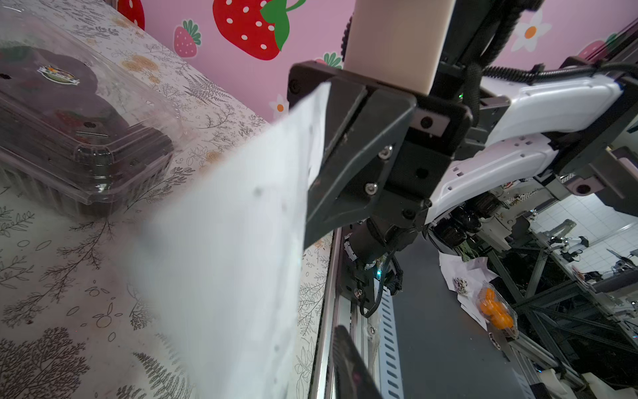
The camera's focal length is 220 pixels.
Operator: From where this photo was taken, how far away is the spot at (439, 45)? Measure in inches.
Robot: 3.9 inches
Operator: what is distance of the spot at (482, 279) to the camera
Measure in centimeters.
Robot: 59.3 centimeters
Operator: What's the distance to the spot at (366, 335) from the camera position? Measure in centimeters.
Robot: 30.5 centimeters
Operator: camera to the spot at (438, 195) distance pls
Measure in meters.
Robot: 0.313 meters
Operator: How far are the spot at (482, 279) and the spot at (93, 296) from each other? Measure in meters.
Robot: 0.767 meters
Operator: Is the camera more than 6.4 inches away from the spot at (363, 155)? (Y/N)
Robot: N
